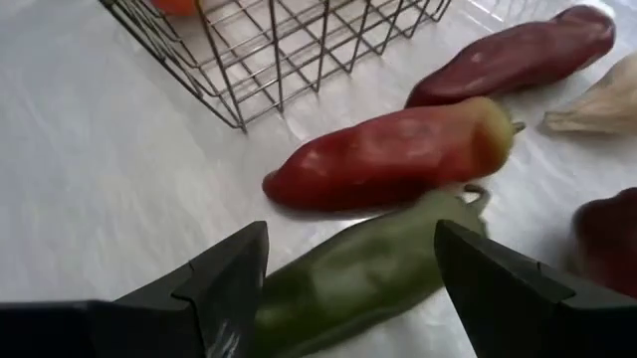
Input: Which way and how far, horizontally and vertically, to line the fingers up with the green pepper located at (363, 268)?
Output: Adjust 0.3 inches to the right and 0.9 inches down.
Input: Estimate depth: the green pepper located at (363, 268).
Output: 5.1 inches.
